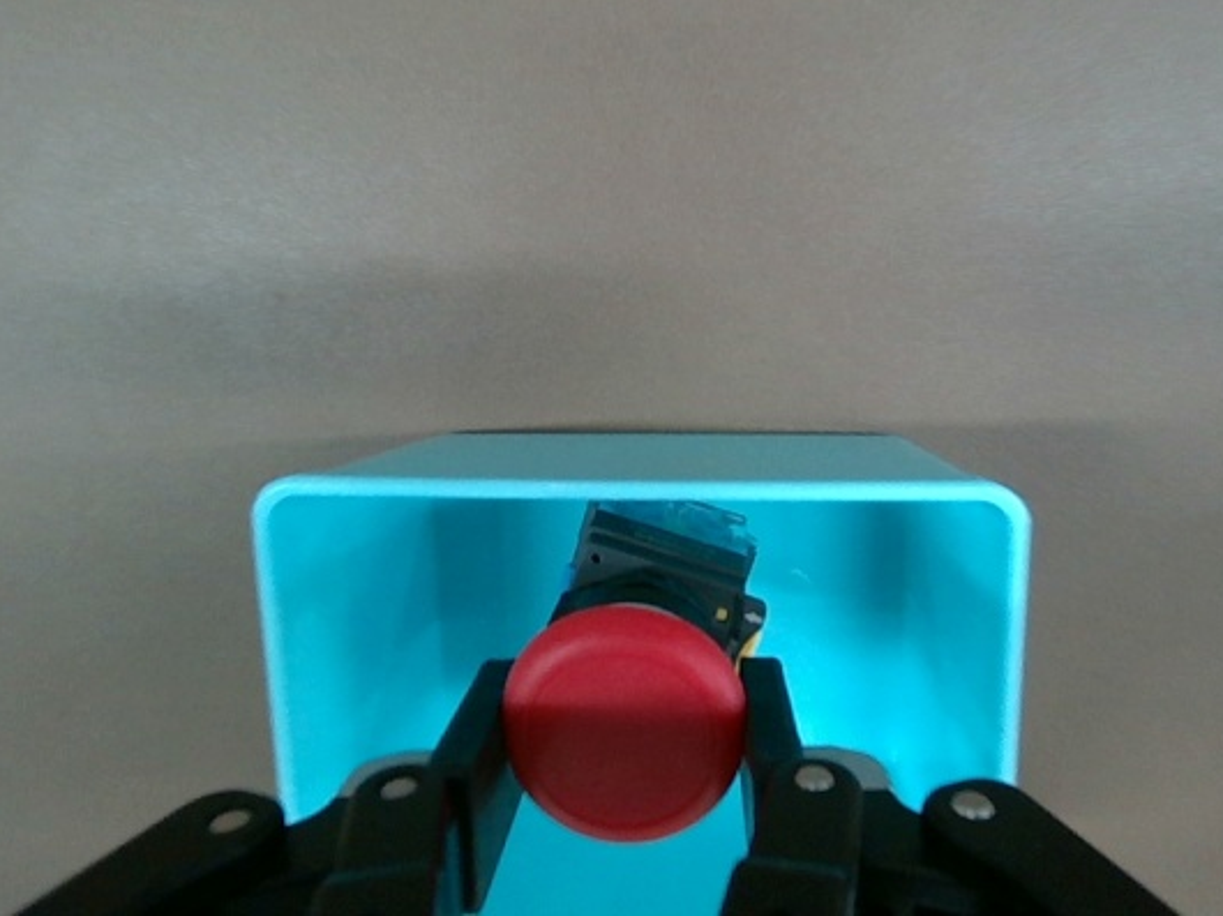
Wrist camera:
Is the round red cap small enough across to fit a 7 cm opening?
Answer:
Yep.
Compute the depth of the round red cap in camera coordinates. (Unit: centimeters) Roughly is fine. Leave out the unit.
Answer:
14
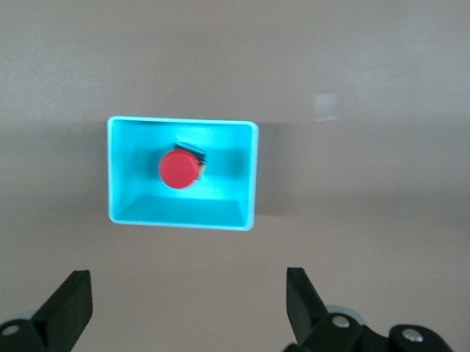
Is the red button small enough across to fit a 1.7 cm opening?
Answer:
Nope.
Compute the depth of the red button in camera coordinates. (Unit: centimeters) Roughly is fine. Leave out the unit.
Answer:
31
